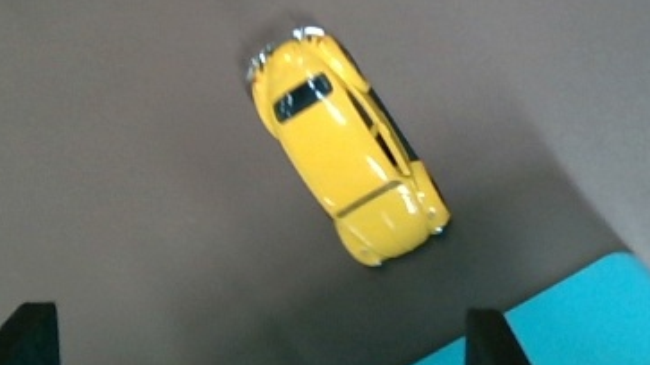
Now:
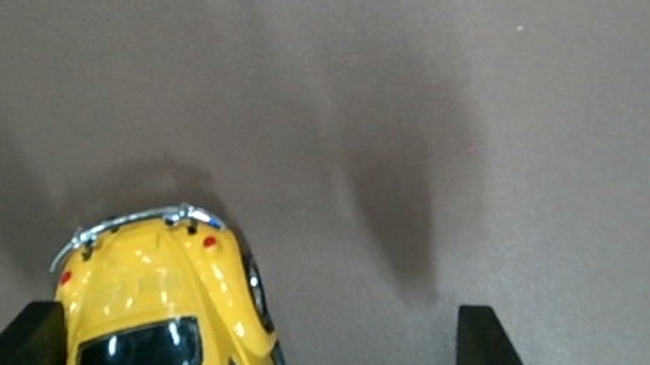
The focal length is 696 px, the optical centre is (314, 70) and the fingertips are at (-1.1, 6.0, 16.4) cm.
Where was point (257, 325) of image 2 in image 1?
[358, 77]
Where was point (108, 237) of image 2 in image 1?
[269, 57]
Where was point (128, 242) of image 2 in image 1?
[279, 53]
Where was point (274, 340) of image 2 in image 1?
[369, 85]
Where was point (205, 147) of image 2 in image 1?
out of view
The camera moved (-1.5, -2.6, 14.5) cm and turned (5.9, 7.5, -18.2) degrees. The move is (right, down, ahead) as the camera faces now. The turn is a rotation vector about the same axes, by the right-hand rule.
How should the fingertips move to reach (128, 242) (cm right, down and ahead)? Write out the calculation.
Same point in image 1: (279, 53)
Lens distortion: small
With the camera's turn undone = (279, 53) rotated by (-5.9, -7.5, 18.2) degrees = (184, 99)
Parallax in y = 99 − 242 = -143 px
Pixels from centre = 99 − 70 = 29 px
Depth = (focal length × move down − pixels from centre × move ahead) ÷ parallax = (696 × (-2.6) − 29 × 14.5) ÷ (-143) = (-1809.6 − 420.5) ÷ (-143) = -2230.1 ÷ (-143) = 15.6 cm
Right of the camera = (x − centre x) × depth ÷ focal length = (128 − 314) × 15.6 ÷ 696 = -4.2 cm
Down from the camera = (y − centre y) × depth ÷ focal length = (242 − 70) × 15.6 ÷ 696 = 3.9 cm
Offset = (right, down, depth) − fingertips = (-4.2, 3.9, 15.6) − (-1.1, 6.0, 16.4) = (-3.1, -2.1, -0.8) cm
Would the fingertips close on that exact spot? no
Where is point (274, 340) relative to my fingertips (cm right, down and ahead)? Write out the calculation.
Same point in image 1: (369, 85)
Lens distortion: small
With the camera's turn undone = (369, 85) rotated by (-5.9, -7.5, 18.2) degrees = (260, 158)
Parallax in y = 158 − 340 = -182 px
Pixels from centre = 158 − 70 = 88 px
Depth = (focal length × move down − pixels from centre × move ahead) ÷ parallax = (696 × (-2.6) − 88 × 14.5) ÷ (-182) = (-1809.6 − 1276) ÷ (-182) = -3085.6 ÷ (-182) = 17.0 cm
Right of the camera = (x − centre x) × depth ÷ focal length = (274 − 314) × 17.0 ÷ 696 = -1.0 cm
Down from the camera = (y − centre y) × depth ÷ focal length = (340 − 70) × 17.0 ÷ 696 = 6.6 cm
Offset = (right, down, depth) − fingertips = (-1.0, 6.6, 17.0) − (-1.1, 6.0, 16.4) = (0.1, 0.6, 0.6) cm
Would the fingertips close on that exact spot? maybe
